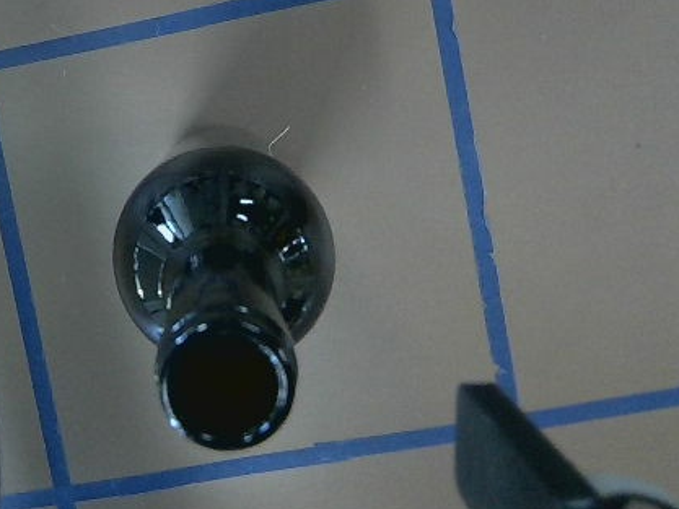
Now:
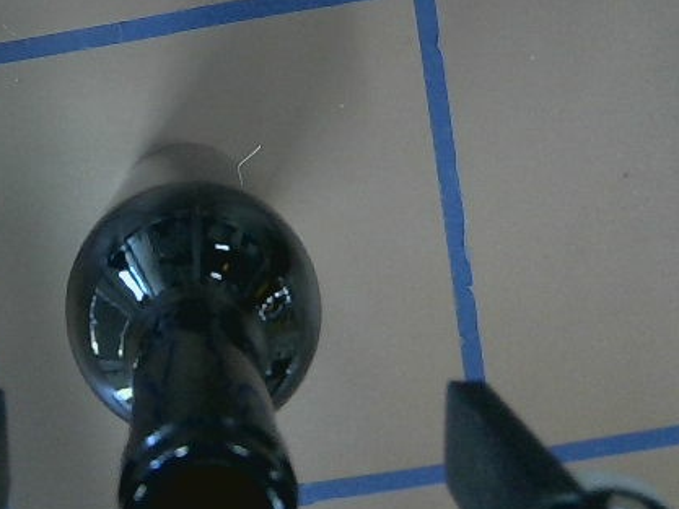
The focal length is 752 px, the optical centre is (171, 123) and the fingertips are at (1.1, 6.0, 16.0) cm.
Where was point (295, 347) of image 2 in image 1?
[310, 288]
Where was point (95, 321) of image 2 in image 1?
[138, 270]
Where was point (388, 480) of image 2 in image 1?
[415, 438]
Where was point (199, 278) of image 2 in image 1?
[226, 222]
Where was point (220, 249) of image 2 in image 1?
[245, 203]
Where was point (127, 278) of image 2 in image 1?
[163, 229]
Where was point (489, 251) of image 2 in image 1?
[507, 220]
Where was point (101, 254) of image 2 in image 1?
[141, 212]
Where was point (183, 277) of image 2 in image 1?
[211, 221]
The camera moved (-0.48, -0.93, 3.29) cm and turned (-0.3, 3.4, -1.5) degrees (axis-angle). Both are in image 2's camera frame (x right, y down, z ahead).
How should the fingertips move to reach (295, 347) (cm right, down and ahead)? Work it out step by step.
Match in image 1: (310, 288)
Lens distortion: small
Without the rotation = (310, 288) rotated by (0.3, -3.4, 1.5) degrees = (260, 285)
Shift in y = 285 − 347 = -62 px
Pixels from centre = 285 − 123 = 162 px
Depth = (focal length × move down − pixels from centre × move ahead) / shift = (752 × (-0.93) − 162 × 3.29) / (-62) = (-699.36 − 532.98) / (-62) = -1232.34 / (-62) = 19.9 cm
Right of the camera = (x − centre x) × depth / focal length = (295 − 171) × 19.9 / 752 = 3.3 cm
Down from the camera = (y − centre y) × depth / focal length = (347 − 123) × 19.9 / 752 = 5.9 cm
Offset = (right, down, depth) − fingertips = (3.3, 5.9, 19.9) − (1.1, 6.0, 16.0) = (2.2, -0.1, 3.9) cm
Between the fingers? no
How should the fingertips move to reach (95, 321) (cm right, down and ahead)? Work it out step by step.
Match in image 1: (138, 270)
Lens distortion: small
Without the rotation = (138, 270) rotated by (0.3, -3.4, 1.5) degrees = (89, 265)
Shift in y = 265 − 321 = -56 px
Pixels from centre = 265 − 123 = 142 px
Depth = (focal length × move down − pixels from centre × move ahead) / shift = (752 × (-0.93) − 142 × 3.29) / (-56) = (-699.36 − 467.18) / (-56) = -1166.54 / (-56) = 20.8 cm
Right of the camera = (x − centre x) × depth / focal length = (95 − 171) × 20.8 / 752 = -2.1 cm
Down from the camera = (y − centre y) × depth / focal length = (321 − 123) × 20.8 / 752 = 5.5 cm
Offset = (right, down, depth) − fingertips = (-2.1, 5.5, 20.8) − (1.1, 6.0, 16.0) = (-3.2, -0.5, 4.8) cm
Between the fingers? no
